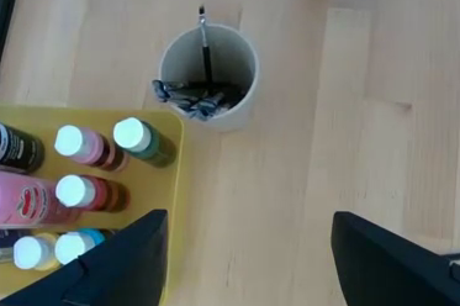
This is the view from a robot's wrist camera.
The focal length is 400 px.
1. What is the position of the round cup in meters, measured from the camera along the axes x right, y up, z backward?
(-0.003, 0.075, -0.374)
